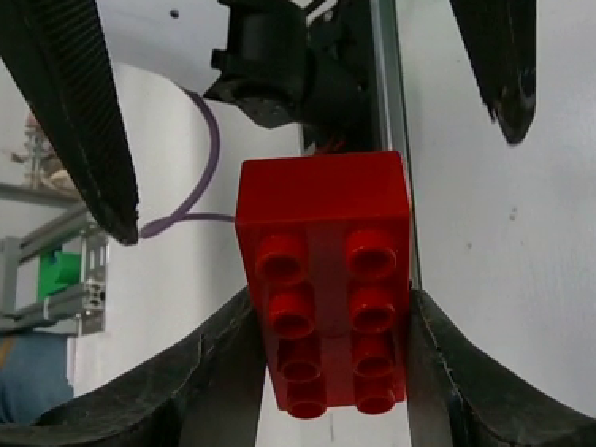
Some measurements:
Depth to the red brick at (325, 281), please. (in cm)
12 cm

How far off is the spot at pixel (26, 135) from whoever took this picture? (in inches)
88 in

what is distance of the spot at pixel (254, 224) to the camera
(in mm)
113 mm

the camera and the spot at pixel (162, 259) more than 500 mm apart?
yes

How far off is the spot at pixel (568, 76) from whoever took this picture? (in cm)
40 cm

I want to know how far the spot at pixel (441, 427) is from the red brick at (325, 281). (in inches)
2 in

